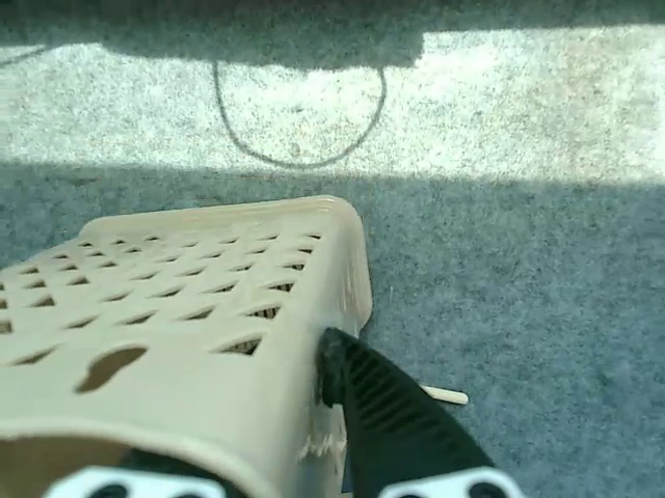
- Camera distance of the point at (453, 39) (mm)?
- I'd say 268 mm.
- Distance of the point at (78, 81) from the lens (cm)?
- It's roughly 28 cm from the lens.
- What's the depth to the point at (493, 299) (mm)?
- Maybe 254 mm.
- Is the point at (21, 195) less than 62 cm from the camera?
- yes
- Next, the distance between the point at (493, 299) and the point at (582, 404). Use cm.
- About 7 cm apart.
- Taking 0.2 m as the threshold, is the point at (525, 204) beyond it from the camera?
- yes
